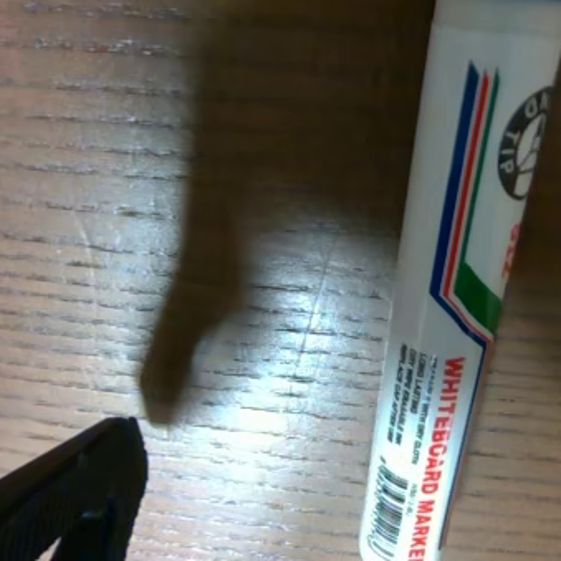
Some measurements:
how far do my fingers have to go to hit the marker, each way
Roughly is fine. Answer: Right by 2 centimeters, up by 7 centimeters, back by 1 centimeter.
